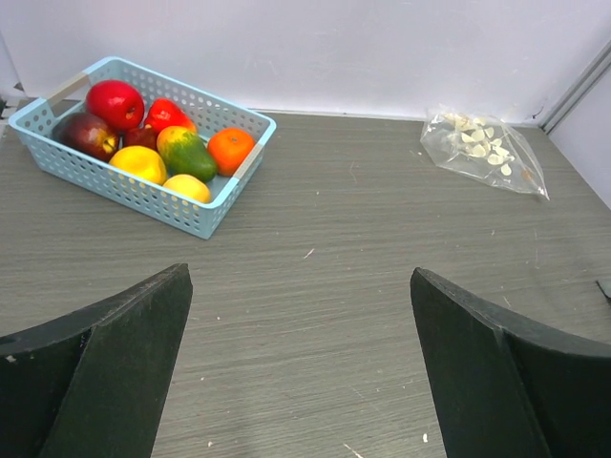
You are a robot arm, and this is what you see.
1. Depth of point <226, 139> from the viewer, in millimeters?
567
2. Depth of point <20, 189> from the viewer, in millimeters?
505
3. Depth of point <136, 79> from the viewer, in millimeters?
601
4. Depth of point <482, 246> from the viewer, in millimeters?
626
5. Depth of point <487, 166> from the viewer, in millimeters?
747
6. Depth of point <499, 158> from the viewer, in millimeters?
752
